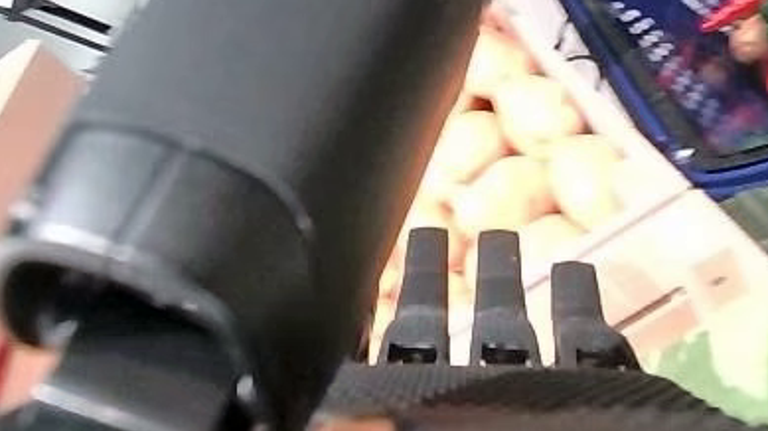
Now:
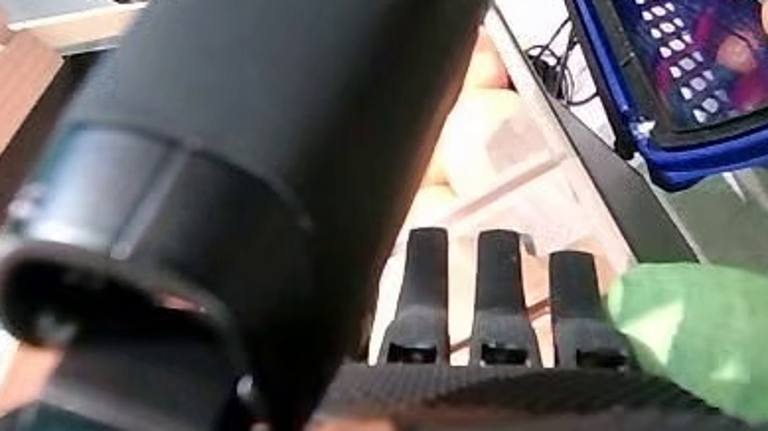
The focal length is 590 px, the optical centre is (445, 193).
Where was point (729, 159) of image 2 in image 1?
[758, 177]
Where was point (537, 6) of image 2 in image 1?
hidden
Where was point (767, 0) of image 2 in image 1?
[734, 33]
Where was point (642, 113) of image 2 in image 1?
[680, 142]
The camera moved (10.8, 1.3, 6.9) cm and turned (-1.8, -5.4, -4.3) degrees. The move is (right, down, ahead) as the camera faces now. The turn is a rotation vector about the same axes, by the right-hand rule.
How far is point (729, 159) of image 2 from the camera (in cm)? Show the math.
Same point in image 1: (758, 177)
Lens distortion: small
Without the rotation = (758, 177) rotated by (1.8, 5.4, 4.3) degrees = (835, 184)
Disparity in x = 835 − 729 = 106 px
Pixels from centre = 835 − 445 = 390 px
Depth = (focal length × move right − pixels from centre × move ahead) ÷ disparity = (590 × 10.8 − 390 × 6.9) ÷ 106 = (6372 − 2691) ÷ 106 = 3681 ÷ 106 = 34.7 cm
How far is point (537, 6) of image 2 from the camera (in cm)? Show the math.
Same point in image 1: hidden, so can't triangulate
Estimated depth ≈ 119.6 cm
